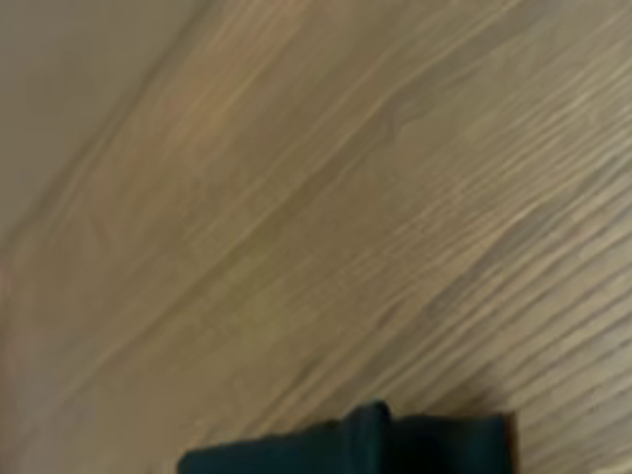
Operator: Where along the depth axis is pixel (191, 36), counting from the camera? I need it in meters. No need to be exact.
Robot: The depth is 0.59m.
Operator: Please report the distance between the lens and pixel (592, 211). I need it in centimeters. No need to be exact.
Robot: About 35cm.
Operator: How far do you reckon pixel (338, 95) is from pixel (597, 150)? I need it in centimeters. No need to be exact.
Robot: The distance is about 17cm.
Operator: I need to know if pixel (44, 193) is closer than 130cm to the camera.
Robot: yes
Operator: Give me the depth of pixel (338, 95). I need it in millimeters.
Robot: 476mm or so.
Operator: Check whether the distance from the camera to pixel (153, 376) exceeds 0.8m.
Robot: no
